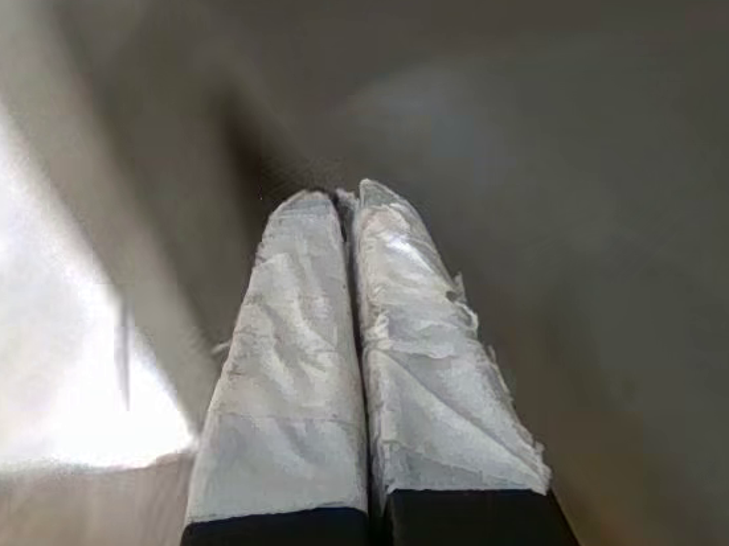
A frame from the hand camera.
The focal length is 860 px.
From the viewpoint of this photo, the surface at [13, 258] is 81.8 cm away.
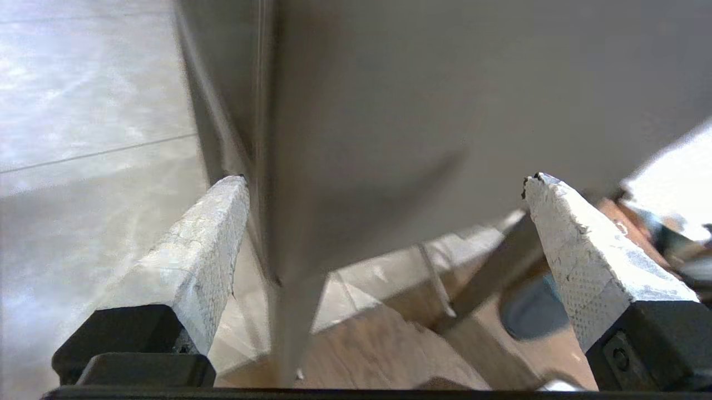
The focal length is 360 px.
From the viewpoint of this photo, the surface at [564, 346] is 83.5 cm away.
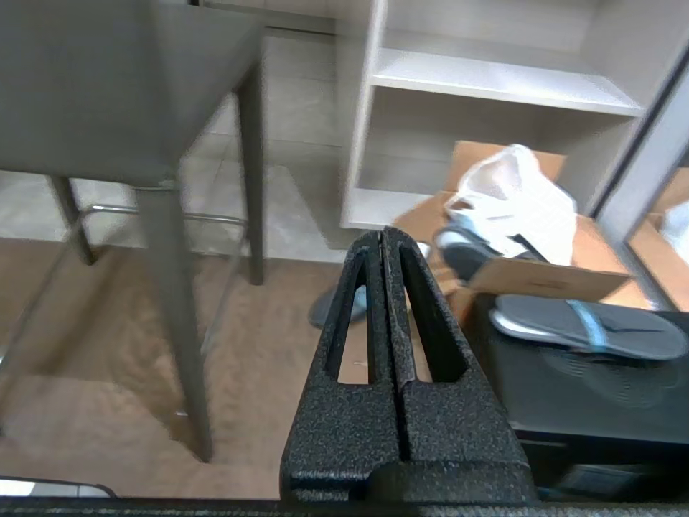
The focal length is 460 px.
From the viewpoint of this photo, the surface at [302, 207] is 129.5 cm away.
